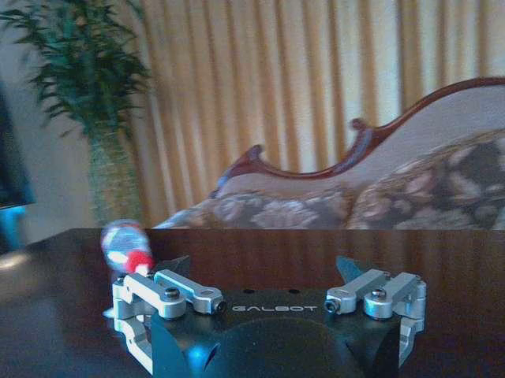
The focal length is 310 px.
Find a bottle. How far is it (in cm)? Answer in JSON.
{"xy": [127, 246], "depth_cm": 44.7}
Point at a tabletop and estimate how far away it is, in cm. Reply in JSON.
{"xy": [276, 252], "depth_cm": 47.2}
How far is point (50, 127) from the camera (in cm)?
244.3
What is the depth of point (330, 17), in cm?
196.6
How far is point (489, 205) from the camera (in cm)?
115.3
